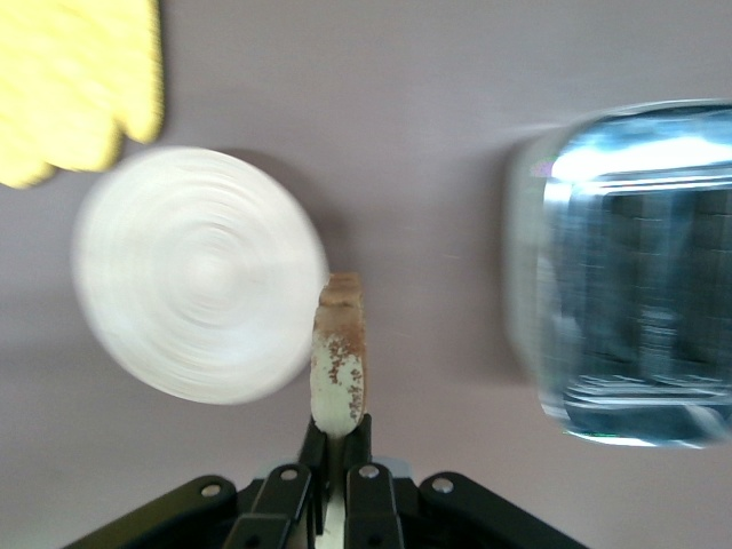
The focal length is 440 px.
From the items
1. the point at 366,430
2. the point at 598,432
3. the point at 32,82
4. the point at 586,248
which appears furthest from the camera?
the point at 32,82

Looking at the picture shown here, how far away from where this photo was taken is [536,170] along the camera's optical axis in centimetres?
34.1

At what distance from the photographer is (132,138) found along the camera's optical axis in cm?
52.2

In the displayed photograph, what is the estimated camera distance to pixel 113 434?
621 mm

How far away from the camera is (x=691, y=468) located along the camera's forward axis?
516 mm

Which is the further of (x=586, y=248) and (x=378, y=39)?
(x=378, y=39)

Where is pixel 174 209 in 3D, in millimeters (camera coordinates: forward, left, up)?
(512, 226, 77)

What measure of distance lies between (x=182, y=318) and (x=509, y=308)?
15.52 inches

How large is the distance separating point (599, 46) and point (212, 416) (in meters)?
0.63

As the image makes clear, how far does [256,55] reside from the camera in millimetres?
482

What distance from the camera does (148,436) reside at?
0.61 m

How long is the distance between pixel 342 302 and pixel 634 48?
44.0 cm

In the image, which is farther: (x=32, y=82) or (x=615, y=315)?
(x=32, y=82)

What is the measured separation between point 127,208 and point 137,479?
0.40m

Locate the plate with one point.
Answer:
(201, 275)

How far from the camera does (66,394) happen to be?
0.62 metres

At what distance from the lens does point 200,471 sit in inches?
24.14

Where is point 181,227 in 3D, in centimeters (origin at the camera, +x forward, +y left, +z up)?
(52.0, 22.1, 5.8)
